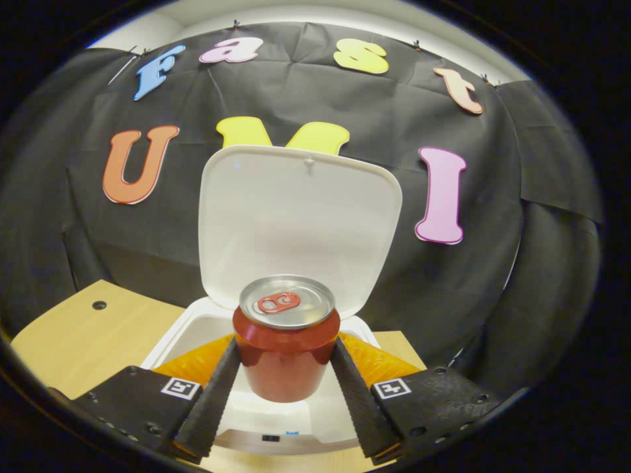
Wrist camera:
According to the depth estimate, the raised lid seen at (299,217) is 193 millimeters from the camera.
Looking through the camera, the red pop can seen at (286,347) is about 87 millimeters away.
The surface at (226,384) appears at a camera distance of 74 millimeters.
